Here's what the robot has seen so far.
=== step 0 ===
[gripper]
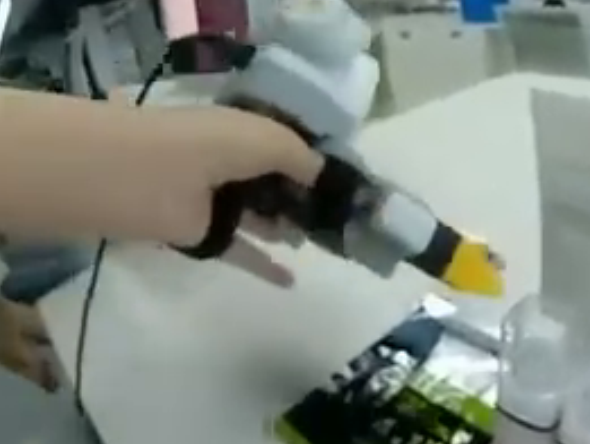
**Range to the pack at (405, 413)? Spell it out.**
eleven inches

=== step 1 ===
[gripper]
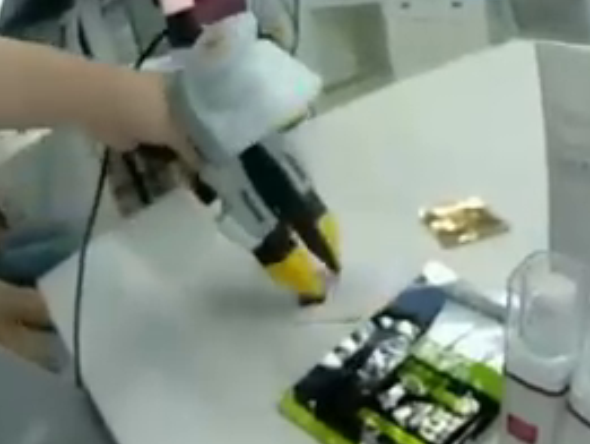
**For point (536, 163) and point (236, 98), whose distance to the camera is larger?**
point (536, 163)

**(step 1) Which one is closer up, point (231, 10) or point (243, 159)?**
point (243, 159)

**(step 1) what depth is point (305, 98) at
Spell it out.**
eleven inches

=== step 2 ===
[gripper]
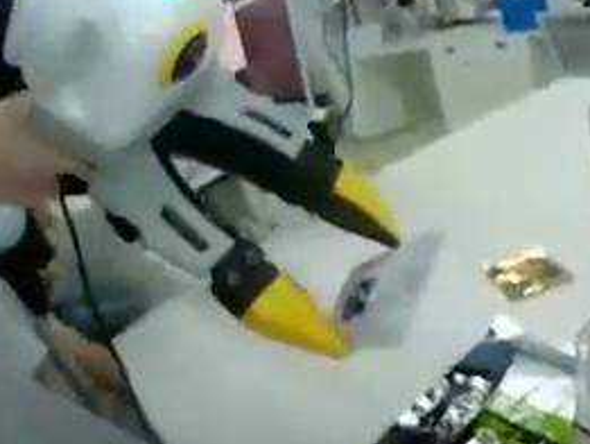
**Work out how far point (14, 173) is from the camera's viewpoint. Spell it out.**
eight inches

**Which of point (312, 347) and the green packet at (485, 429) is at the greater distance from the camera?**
the green packet at (485, 429)

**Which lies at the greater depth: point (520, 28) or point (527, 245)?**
point (520, 28)

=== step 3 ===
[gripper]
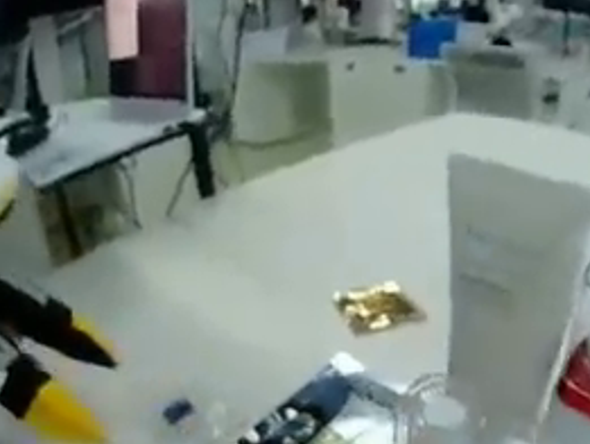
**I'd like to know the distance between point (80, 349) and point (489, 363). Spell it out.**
ten inches

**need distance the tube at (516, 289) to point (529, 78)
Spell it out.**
seventy-six inches

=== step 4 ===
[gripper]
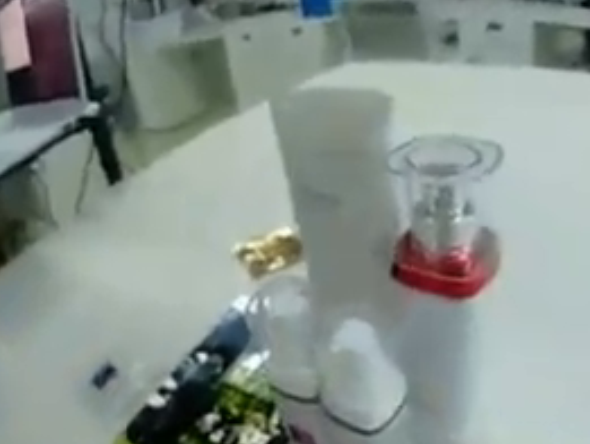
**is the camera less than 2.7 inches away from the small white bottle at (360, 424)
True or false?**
false

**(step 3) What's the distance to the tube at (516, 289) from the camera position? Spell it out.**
six inches

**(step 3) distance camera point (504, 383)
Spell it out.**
seven inches

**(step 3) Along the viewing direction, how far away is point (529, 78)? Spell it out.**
sixty-nine inches

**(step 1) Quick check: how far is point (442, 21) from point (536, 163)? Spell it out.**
ninety-five inches

